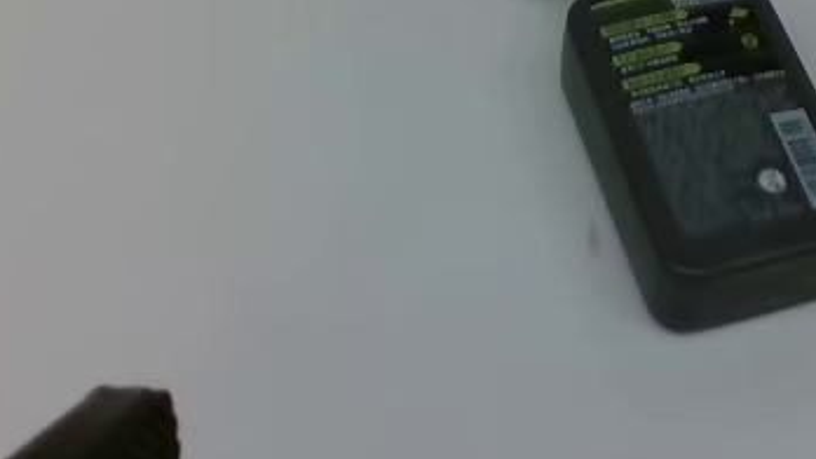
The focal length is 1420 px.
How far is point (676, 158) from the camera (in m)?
0.392
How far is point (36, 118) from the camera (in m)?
0.432
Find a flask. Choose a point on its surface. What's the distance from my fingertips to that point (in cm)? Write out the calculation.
Where the fingertips would meet: at (622, 421), depth ≈ 12.4 cm
Flask: at (711, 132), depth ≈ 39.7 cm
Forward = object depth − fingertip depth = 39.7 − 12.4 = 27.3 cm
Right of the fingertips ≈ 3.3 cm
Down from the fingertips ≈ -1.4 cm
Straight-line distance = √(forward² + right² + down²) = √(27.3² + 3.3² + (-1.4)²) = 27.5 cm
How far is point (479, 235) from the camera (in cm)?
41.6
